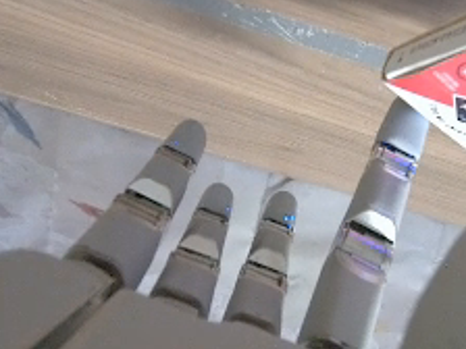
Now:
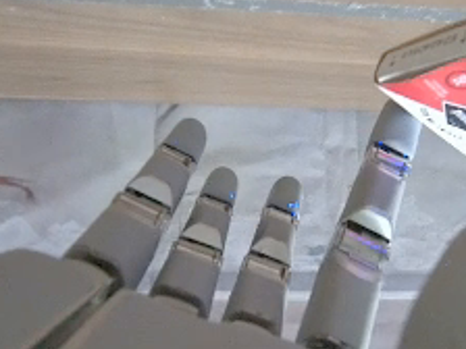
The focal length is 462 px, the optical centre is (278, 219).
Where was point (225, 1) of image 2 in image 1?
out of view
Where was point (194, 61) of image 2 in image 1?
[359, 140]
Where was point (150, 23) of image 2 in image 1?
[356, 89]
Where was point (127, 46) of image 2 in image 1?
[303, 107]
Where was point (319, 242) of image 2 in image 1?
out of view
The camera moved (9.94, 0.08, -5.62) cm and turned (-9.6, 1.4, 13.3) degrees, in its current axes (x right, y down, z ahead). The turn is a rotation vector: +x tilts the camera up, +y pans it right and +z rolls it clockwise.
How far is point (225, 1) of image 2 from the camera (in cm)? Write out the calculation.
In image 1: out of view, so can't triangulate
Depth ≈ 27.1 cm
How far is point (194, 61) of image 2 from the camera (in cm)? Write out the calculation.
In image 1: (359, 140)
Lens distortion: small, but non-square pixels can throw off triangulation
Depth ≈ 37.7 cm
